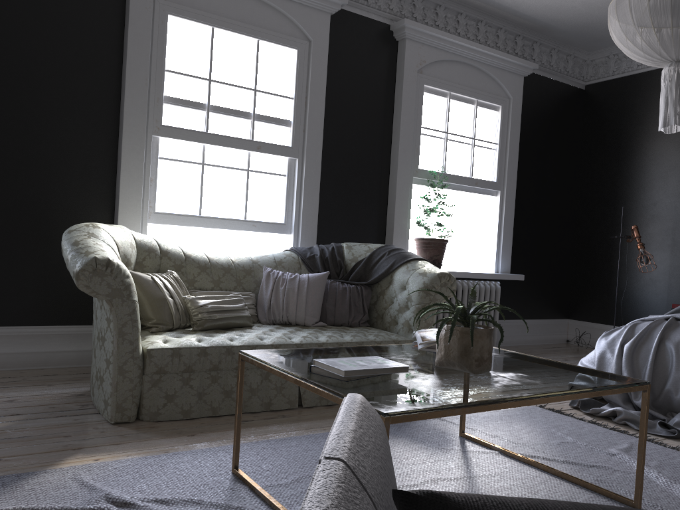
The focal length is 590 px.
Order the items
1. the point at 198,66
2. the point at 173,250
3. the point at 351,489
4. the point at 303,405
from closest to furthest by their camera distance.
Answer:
the point at 351,489
the point at 303,405
the point at 173,250
the point at 198,66

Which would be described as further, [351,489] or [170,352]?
[170,352]

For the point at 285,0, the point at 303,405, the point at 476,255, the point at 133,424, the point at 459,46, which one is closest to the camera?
the point at 133,424

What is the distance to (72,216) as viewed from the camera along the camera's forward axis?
4.63 meters

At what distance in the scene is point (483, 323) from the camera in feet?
22.0

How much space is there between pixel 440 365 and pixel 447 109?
4644mm

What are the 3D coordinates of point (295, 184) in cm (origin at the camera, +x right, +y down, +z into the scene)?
(-42, -78, 558)

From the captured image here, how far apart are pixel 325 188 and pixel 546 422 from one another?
308cm

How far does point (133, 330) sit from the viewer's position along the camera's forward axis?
10.8 feet

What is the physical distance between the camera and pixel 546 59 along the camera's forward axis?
294 inches

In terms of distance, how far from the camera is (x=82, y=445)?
2.92 m

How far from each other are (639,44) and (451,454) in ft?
8.27

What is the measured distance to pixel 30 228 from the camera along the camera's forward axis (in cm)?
447

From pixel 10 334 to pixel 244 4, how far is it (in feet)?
11.0

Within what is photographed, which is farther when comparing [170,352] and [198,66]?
[198,66]

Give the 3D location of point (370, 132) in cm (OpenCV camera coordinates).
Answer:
(31, -140, 613)

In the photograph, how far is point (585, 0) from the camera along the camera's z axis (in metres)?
6.32

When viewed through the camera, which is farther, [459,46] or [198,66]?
[459,46]

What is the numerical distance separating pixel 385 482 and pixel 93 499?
1.93m

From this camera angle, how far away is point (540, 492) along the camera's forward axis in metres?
2.68

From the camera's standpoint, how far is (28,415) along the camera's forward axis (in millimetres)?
3360

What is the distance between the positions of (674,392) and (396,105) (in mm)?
3773

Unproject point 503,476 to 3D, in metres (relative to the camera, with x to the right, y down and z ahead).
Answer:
(0.79, 1.01, 2.85)
